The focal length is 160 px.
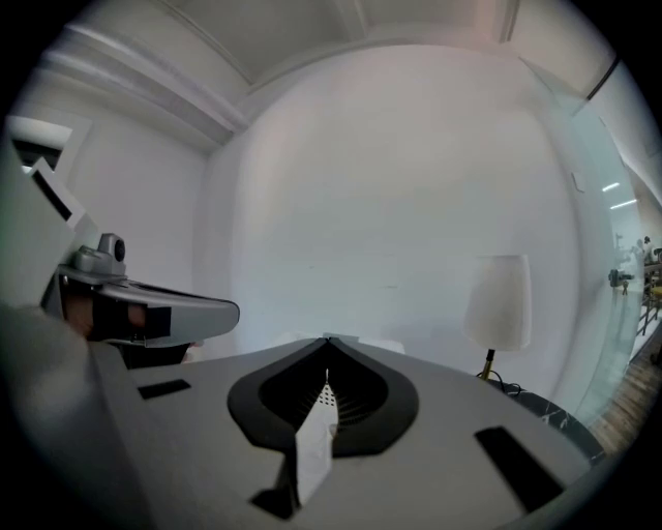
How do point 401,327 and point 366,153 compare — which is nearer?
point 401,327

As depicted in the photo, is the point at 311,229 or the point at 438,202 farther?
the point at 311,229

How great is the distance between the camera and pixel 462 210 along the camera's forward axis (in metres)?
0.40

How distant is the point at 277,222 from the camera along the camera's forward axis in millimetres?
646

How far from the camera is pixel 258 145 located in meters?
0.73

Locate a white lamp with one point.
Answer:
(498, 302)

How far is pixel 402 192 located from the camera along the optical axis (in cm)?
47.2

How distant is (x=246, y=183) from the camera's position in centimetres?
73.6

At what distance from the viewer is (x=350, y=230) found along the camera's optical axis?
533mm

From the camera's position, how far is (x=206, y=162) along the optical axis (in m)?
0.97

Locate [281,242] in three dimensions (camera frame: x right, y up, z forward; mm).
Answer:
(-210, 82, 634)

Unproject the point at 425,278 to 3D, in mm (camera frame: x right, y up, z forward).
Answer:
(290, -52, 441)

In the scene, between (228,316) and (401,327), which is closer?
(228,316)

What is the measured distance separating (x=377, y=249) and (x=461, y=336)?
40.2 cm

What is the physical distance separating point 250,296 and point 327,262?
431 mm

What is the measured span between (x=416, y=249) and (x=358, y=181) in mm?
312

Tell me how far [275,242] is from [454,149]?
31.16 inches

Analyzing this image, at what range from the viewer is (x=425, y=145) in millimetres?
439
